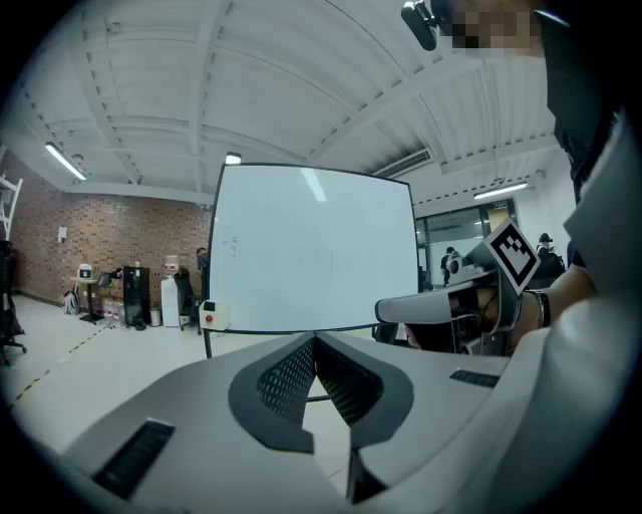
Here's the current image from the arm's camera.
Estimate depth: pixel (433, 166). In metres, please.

1.8

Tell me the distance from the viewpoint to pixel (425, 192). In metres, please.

2.6

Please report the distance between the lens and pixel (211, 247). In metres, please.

0.7

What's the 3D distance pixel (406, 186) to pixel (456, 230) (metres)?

3.2

